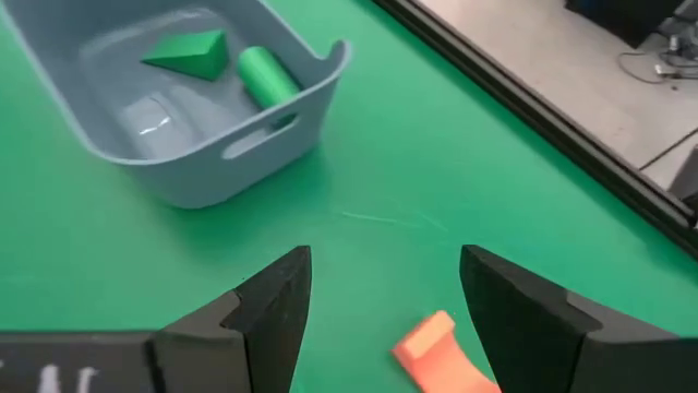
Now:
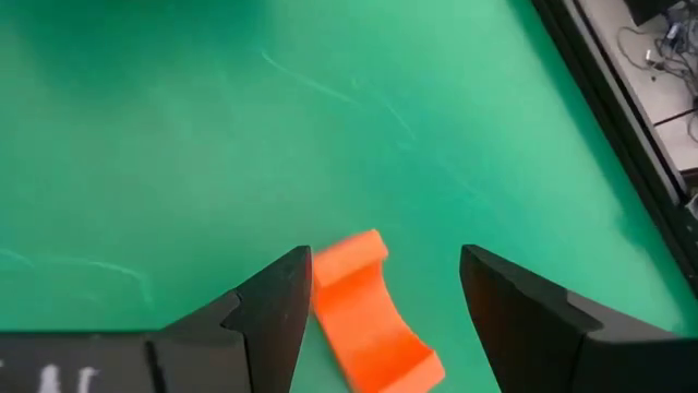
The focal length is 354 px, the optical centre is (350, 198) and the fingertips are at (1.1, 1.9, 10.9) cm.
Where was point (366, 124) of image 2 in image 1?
[414, 235]
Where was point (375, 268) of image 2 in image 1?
[449, 338]
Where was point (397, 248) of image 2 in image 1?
[462, 320]
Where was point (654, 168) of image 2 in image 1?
[656, 205]
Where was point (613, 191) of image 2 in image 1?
[635, 234]
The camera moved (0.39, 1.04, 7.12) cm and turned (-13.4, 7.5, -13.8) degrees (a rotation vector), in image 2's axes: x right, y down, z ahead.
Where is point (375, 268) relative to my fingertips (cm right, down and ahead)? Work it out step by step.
In image 1: (449, 338)
Lens distortion: small
With the camera's turn undone = (449, 338) rotated by (13.4, -7.5, 13.8) degrees = (373, 260)
Shift in y = 260 - 268 = -8 px, too small to triangulate
Estimated depth: about 13.0 cm
Right of the camera = (x - centre x) * depth / focal length = (375 - 350) * 13.0 / 354 = 0.9 cm
Down from the camera = (y - centre y) * depth / focal length = (268 - 198) * 13.0 / 354 = 2.6 cm
Offset = (right, down, depth) - fingertips = (0.9, 2.6, 13.0) - (1.1, 1.9, 10.9) = (-0.2, 0.7, 2.1) cm
Is that point where the fingertips would close? no
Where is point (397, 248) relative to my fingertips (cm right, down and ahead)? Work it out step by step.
In image 1: (462, 320)
Lens distortion: small
With the camera's turn undone = (462, 320) rotated by (13.4, -7.5, 13.8) degrees = (388, 247)
Shift in x = 388 - 397 = -9 px, too small to triangulate
Estimated depth: about 15.4 cm
Right of the camera = (x - centre x) * depth / focal length = (397 - 350) * 15.4 / 354 = 2.0 cm
Down from the camera = (y - centre y) * depth / focal length = (248 - 198) * 15.4 / 354 = 2.2 cm
Offset = (right, down, depth) - fingertips = (2.0, 2.2, 15.4) - (1.1, 1.9, 10.9) = (0.9, 0.3, 4.5) cm
Is that point where the fingertips would close? no
